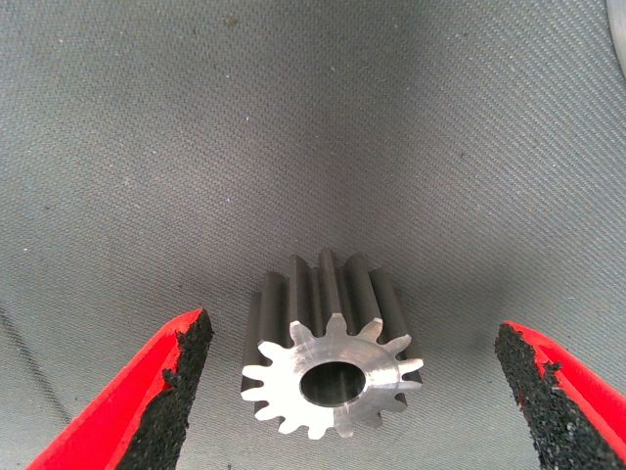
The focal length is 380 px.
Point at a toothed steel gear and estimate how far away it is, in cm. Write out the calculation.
Position in the image: (331, 356)
Endpoints: (245, 339), (417, 350)
Apparent span = sqrt((417 - 245)**2 + (350 - 339)**2) = 172 px
Actual span ~ 3.8 cm
Distance = focal length * actual span / apparent span = 380 * 3.8 / 172 = 8.4 cm
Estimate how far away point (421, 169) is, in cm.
8.8
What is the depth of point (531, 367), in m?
0.079
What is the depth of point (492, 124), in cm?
8.4
